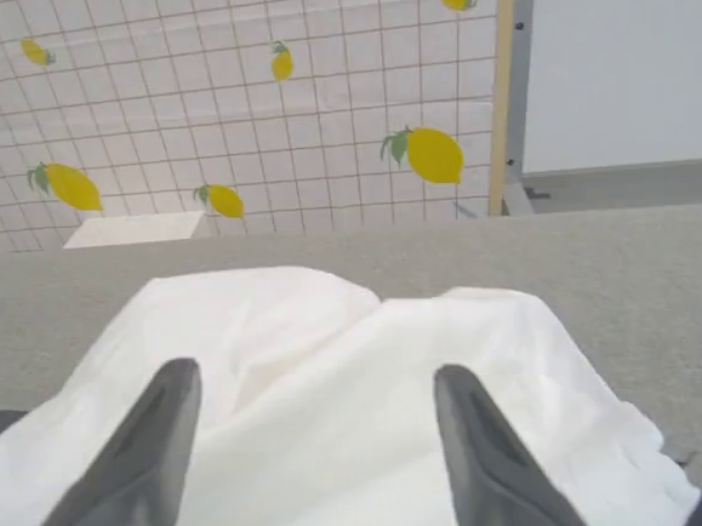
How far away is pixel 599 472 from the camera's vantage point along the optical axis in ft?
0.667

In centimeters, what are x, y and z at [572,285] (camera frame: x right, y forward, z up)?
(12.0, 33.9, -1.3)

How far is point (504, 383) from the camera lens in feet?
0.756

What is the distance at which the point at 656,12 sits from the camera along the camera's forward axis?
956 mm

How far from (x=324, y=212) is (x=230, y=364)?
0.754 metres

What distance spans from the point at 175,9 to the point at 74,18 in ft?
0.487

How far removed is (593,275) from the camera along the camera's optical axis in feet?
1.139

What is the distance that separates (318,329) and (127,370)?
0.258 ft

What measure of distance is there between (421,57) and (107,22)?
0.433 metres

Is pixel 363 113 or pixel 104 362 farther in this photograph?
pixel 363 113

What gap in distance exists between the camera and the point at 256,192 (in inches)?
37.88

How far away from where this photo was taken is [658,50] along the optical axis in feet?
3.229

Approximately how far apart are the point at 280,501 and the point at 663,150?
1057 mm

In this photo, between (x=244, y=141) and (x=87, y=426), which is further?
(x=244, y=141)

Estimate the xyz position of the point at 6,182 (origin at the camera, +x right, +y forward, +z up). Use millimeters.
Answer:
(-583, 981, 138)

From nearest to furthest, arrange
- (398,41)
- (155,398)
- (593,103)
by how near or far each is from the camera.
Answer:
(155,398)
(398,41)
(593,103)

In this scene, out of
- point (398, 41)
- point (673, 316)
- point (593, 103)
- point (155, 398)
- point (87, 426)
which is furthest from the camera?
point (593, 103)

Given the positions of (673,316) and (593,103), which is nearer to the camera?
(673,316)

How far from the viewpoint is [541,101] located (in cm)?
103.9

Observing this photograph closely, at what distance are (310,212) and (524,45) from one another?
41.2 centimetres

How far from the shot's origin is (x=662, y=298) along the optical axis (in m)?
0.322

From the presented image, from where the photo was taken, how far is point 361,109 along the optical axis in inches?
34.63

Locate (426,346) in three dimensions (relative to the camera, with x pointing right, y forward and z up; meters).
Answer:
(0.028, 0.232, -0.032)
